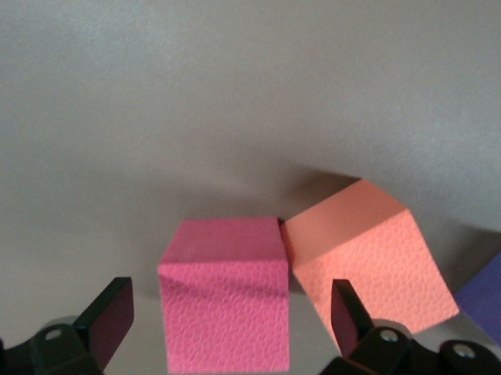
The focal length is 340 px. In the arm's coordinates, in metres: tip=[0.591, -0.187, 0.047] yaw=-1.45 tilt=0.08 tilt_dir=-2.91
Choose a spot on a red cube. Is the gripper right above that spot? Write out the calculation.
Red cube: at (224, 306)
Spot straight below the gripper: (231, 297)
Offset right in the image ~ -0.003 m
Offset up in the image ~ -0.001 m
Image right, in the arm's axes = (cos(yaw), sin(yaw)) = (cos(-1.45), sin(-1.45)) = (0.121, -0.993)
Image up, in the arm's axes = (-sin(yaw), cos(yaw)) = (0.993, 0.121)
Move = offset right * image right + offset up * image up = -0.003 * (0.121, -0.993) + (-0.001) * (0.993, 0.121) = (-0.001, 0.003) m
New position = tip + move = (0.591, -0.187) + (-0.001, 0.003) = (0.590, -0.184) m
Distance to move = sqrt((-0.001)**2 + 0.003**2) = 0.003 m
Lined up (within 0.02 m)? 0.003 < 0.02, so yes
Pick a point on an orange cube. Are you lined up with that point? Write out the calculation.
Orange cube: at (372, 257)
Spot straight below the gripper: (231, 297)
Offset right in the image ~ 0.065 m
Offset up in the image ~ 0.022 m
Image right, in the arm's axes = (cos(yaw), sin(yaw)) = (cos(-1.45), sin(-1.45)) = (0.121, -0.993)
Image up, in the arm's axes = (-sin(yaw), cos(yaw)) = (0.993, 0.121)
Move = offset right * image right + offset up * image up = 0.065 * (0.121, -0.993) + 0.022 * (0.993, 0.121) = (0.030, -0.062) m
New position = tip + move = (0.591, -0.187) + (0.030, -0.062) = (0.621, -0.249) m
Distance to move = sqrt(0.030**2 + (-0.062)**2) = 0.069 m
Lined up (within 0.02 m)? 0.069 >= 0.02, so no
